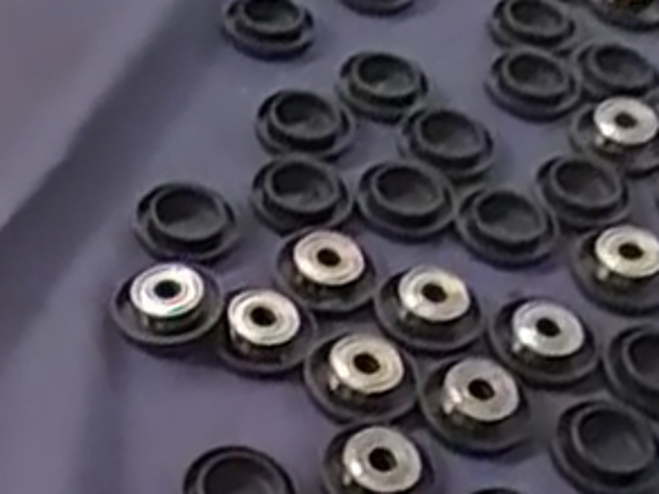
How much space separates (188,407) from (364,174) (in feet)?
0.384

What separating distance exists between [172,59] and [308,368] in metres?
0.145

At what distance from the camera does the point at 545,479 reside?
45.9 cm

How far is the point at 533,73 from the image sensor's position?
1.929 ft

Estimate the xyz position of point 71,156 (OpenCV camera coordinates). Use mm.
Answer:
(-84, -30, 506)

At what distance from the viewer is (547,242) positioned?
52.9 centimetres

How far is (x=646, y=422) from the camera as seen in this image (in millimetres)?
480

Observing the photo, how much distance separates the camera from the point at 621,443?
47.2cm

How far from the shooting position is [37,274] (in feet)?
1.553

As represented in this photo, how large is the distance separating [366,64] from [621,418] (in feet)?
0.550

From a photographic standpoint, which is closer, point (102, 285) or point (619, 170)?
point (102, 285)

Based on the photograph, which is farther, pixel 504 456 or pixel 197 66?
pixel 197 66

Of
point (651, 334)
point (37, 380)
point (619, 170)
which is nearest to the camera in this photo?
point (37, 380)

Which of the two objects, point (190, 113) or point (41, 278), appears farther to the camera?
point (190, 113)

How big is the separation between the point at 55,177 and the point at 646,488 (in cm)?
20.5

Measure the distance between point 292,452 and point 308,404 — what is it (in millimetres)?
17

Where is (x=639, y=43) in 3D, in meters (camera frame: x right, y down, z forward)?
(0.117, -0.077, 0.616)

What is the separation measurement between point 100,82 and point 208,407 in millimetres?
137

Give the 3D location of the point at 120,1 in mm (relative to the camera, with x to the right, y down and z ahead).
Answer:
(-76, -90, 572)

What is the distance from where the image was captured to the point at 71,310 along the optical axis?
47.2 centimetres

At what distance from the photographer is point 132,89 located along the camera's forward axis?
0.539m

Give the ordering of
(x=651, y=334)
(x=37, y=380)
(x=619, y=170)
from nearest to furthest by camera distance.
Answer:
(x=37, y=380) → (x=651, y=334) → (x=619, y=170)

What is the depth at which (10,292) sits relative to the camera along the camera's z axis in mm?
465
